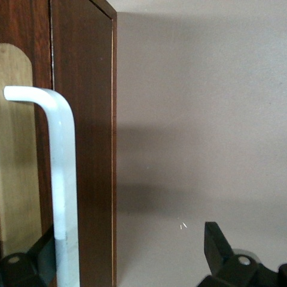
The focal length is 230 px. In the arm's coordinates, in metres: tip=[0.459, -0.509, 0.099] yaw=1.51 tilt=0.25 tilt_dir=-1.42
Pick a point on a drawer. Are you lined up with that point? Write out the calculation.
Drawer: pixel (12, 173)
Where the gripper would land: (163, 187)
Offset right in the picture ≈ -0.052 m
Offset up in the picture ≈ 0.055 m
Picture right, in the arm's axes = (cos(yaw), sin(yaw)) = (cos(1.51), sin(1.51)) = (0.061, 0.998)
Picture up, in the arm's axes = (-sin(yaw), cos(yaw)) = (-0.998, 0.061)
Move = offset right × picture right + offset up × picture up = -0.052 × (0.061, 0.998) + 0.055 × (-0.998, 0.061) = (-0.058, -0.049) m
New position = tip + move = (0.459, -0.509) + (-0.058, -0.049) = (0.401, -0.558) m
Distance to move = √((-0.058)² + (-0.049)²) = 0.076 m
Lined up (within 0.02 m)? 0.076 ≥ 0.02, so no
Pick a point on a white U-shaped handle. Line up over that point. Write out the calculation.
White U-shaped handle: pixel (62, 180)
Where the gripper would land: (163, 187)
Offset right in the picture ≈ -0.023 m
Offset up in the picture ≈ 0.052 m
Picture right, in the arm's axes = (cos(yaw), sin(yaw)) = (cos(1.51), sin(1.51)) = (0.061, 0.998)
Picture up, in the arm's axes = (-sin(yaw), cos(yaw)) = (-0.998, 0.061)
Move = offset right × picture right + offset up × picture up = -0.023 × (0.061, 0.998) + 0.052 × (-0.998, 0.061) = (-0.053, -0.020) m
New position = tip + move = (0.459, -0.509) + (-0.053, -0.020) = (0.406, -0.529) m
Distance to move = √((-0.053)² + (-0.020)²) = 0.057 m
Already lined up (within 0.02 m)? 0.057 ≥ 0.02, so no
